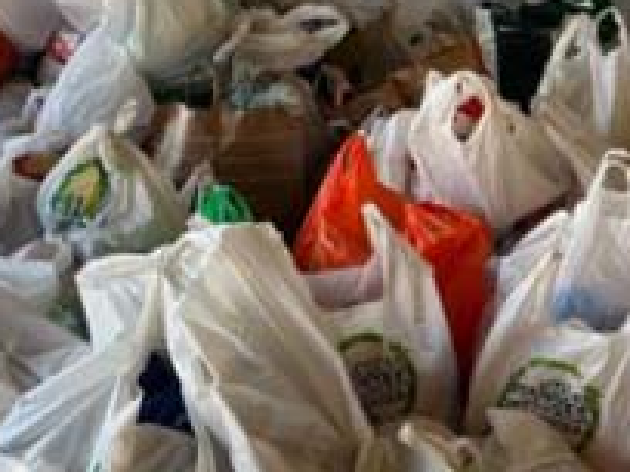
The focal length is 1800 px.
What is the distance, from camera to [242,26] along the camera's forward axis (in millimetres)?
3910

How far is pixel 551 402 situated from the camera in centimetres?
275

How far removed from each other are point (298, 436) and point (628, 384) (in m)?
0.50

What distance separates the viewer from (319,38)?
3916mm

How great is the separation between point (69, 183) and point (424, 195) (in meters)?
0.67

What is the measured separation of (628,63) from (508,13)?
45 cm

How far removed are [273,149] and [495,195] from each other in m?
0.55

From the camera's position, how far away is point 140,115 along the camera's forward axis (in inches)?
147

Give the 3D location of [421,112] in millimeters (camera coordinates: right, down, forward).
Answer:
(198, -232, 3404)

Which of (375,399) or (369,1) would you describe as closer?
(375,399)

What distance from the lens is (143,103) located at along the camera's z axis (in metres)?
3.76

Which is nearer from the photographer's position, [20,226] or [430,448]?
[430,448]

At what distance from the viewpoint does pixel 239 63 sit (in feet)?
12.7

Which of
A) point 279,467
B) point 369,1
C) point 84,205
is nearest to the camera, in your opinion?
point 279,467

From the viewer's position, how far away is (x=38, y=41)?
4244 millimetres

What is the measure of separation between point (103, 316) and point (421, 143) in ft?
2.83

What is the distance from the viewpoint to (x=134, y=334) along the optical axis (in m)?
2.61

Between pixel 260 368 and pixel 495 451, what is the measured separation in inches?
14.1

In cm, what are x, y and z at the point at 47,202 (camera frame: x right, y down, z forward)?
(-51, -6, 343)

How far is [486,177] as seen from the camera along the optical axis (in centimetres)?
331

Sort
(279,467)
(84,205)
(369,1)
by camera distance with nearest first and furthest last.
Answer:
(279,467), (84,205), (369,1)

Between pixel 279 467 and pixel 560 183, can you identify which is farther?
pixel 560 183

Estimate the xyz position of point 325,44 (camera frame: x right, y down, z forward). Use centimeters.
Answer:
(2, -42, 393)
